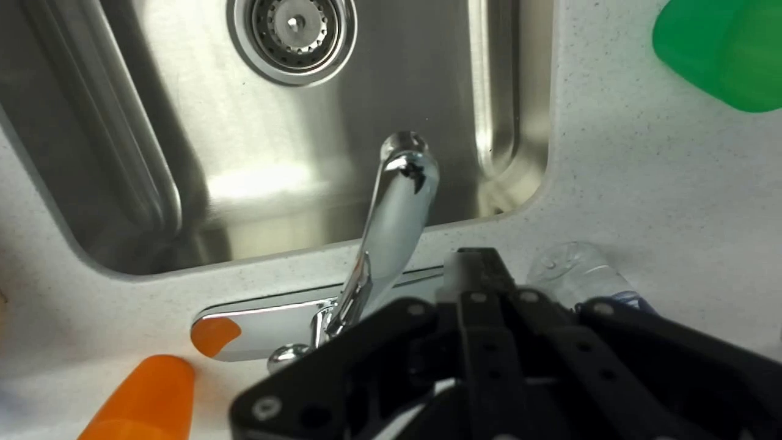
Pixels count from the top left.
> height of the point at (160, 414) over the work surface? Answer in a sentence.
Its height is 6.7 cm.
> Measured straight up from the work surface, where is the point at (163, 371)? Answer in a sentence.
Its height is 2.1 cm.
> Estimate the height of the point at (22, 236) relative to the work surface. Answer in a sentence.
It's 0.0 cm up.
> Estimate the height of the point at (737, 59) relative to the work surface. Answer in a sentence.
It's 9.1 cm up.
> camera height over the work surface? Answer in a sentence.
The camera is at 31.9 cm.
